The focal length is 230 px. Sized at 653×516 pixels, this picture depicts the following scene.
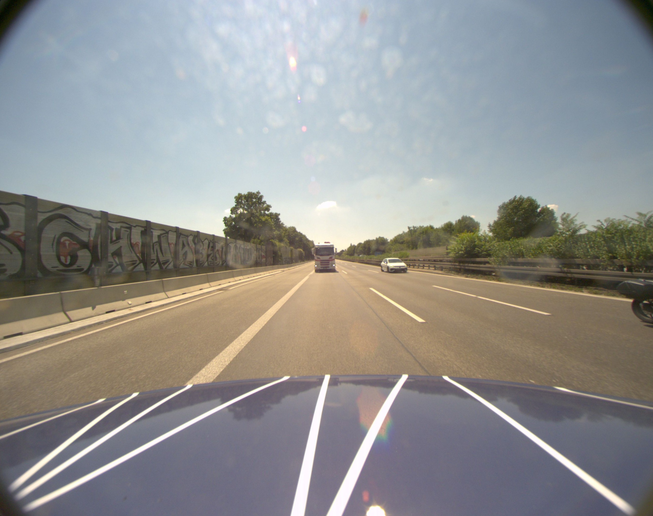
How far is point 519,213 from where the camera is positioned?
152 feet

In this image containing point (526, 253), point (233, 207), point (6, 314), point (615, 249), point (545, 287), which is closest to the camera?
point (6, 314)

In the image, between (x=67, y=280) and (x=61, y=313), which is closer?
(x=61, y=313)

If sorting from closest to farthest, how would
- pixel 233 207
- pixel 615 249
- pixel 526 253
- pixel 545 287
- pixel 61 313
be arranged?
pixel 61 313 < pixel 545 287 < pixel 615 249 < pixel 526 253 < pixel 233 207

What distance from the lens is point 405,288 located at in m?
12.4

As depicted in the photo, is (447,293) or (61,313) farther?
(447,293)

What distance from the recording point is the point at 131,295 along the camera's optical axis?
25.5 ft

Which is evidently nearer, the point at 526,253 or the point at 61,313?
the point at 61,313

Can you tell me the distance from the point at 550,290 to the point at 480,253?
9957 millimetres

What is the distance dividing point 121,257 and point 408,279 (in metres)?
16.4

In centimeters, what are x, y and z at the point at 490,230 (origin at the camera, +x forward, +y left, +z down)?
(4978, -3531, -653)

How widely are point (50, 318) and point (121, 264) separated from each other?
12.6 feet

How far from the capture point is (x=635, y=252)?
7311mm

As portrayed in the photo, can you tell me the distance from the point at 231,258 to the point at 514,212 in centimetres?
5449

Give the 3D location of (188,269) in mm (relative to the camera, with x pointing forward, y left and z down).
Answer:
(13008, 7882, 531)

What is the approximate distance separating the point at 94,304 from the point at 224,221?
33020mm

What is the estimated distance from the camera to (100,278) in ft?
22.6

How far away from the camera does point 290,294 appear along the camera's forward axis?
10.8 meters

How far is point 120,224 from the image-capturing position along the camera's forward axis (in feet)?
29.0

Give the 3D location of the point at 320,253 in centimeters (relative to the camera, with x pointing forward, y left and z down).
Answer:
(2771, 88, -84)

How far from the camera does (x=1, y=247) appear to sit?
18.3 feet

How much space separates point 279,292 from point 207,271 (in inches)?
259

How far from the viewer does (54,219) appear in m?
6.68
